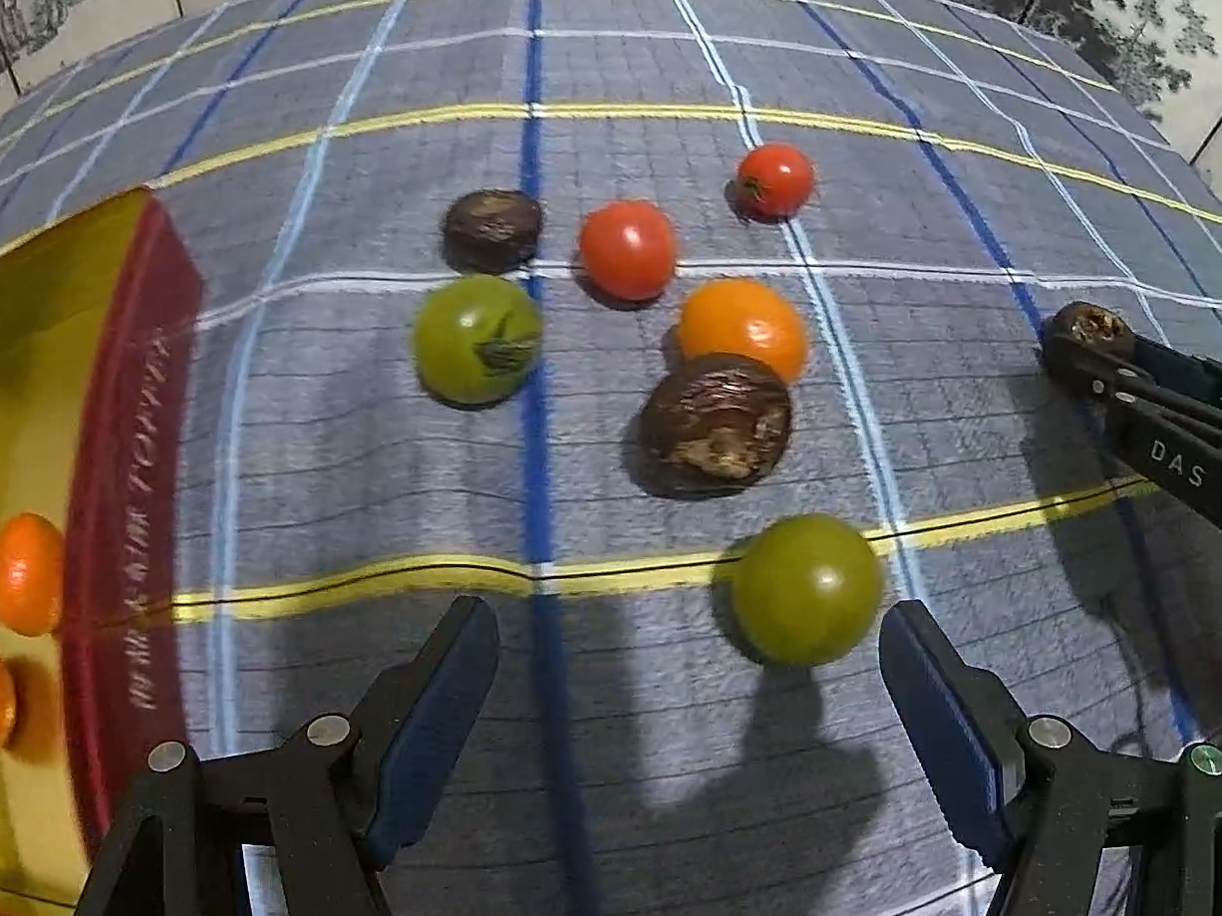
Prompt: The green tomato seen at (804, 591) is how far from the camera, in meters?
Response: 0.129 meters

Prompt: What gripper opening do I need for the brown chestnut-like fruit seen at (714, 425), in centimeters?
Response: 3.9 centimeters

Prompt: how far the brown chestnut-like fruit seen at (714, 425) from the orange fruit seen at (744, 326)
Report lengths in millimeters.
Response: 35 millimeters

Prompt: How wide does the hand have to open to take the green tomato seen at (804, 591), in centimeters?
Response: 3.7 centimeters

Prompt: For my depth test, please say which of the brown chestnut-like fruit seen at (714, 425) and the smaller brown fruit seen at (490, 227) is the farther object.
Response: the smaller brown fruit

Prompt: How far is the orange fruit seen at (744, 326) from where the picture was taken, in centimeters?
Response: 16.5 centimeters

